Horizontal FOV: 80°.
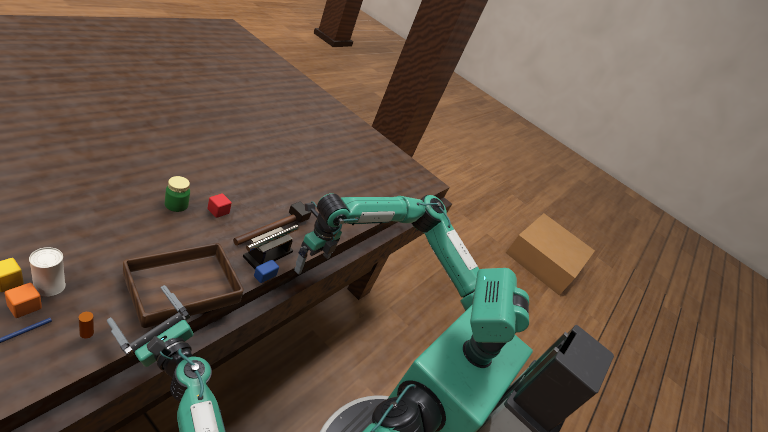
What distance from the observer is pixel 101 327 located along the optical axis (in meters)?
1.025

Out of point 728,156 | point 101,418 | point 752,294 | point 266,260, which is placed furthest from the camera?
point 728,156

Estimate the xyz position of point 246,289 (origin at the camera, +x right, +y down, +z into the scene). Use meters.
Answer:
(-0.373, 0.199, 1.244)

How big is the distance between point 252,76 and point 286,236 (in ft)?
3.704

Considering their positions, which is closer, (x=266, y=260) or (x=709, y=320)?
(x=266, y=260)

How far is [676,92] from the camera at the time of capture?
4.557m

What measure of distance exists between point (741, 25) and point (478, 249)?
3.350 metres

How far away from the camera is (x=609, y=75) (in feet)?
15.966

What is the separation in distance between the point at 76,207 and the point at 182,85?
82.3 centimetres

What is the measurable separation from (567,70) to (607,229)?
200.1 cm

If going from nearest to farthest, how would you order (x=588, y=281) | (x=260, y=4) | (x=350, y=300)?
1. (x=350, y=300)
2. (x=588, y=281)
3. (x=260, y=4)

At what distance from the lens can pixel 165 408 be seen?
66.31 inches

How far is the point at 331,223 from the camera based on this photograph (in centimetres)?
123.0

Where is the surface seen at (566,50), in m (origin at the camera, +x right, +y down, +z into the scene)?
(2.007, -1.820, 5.044)

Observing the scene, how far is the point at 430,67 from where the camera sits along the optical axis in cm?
273.6

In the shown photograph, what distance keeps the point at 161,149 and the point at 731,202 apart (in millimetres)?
5173

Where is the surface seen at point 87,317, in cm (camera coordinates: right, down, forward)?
(-61.3, 21.0, 94.9)

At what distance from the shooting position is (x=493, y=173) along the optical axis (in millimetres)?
4121

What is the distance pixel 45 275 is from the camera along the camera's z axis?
3.248 ft

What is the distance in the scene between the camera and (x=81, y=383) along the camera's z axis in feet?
3.101

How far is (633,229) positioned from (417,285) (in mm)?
2720

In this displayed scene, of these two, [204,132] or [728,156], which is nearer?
[204,132]

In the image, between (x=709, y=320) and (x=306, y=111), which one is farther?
(x=709, y=320)
